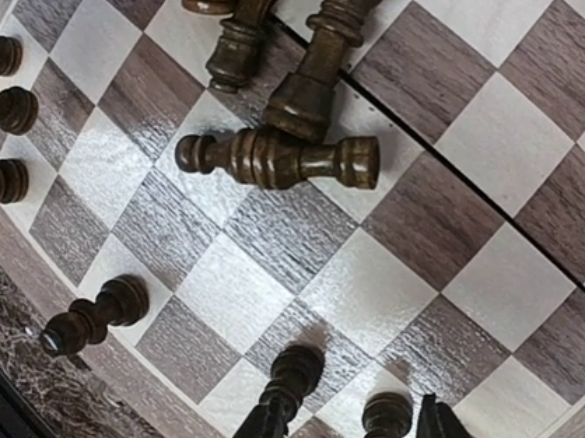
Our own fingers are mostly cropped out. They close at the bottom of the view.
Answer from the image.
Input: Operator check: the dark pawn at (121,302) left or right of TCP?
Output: left
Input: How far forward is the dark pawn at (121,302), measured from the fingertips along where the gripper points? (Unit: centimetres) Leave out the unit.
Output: 4.6
